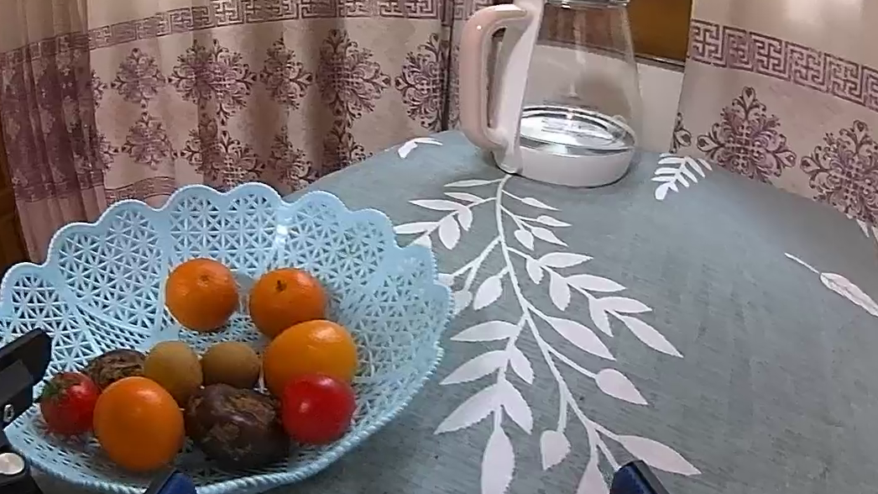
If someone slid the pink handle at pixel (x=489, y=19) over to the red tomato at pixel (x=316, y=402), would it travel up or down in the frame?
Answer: Down.
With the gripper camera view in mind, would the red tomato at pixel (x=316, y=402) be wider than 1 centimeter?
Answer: Yes.
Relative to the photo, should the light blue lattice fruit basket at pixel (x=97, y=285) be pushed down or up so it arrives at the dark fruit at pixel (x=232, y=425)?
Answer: Down.
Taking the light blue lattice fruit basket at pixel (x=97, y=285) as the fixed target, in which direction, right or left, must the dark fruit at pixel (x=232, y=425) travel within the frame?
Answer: Left.
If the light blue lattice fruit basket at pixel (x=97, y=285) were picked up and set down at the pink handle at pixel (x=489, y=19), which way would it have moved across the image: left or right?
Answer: Right.
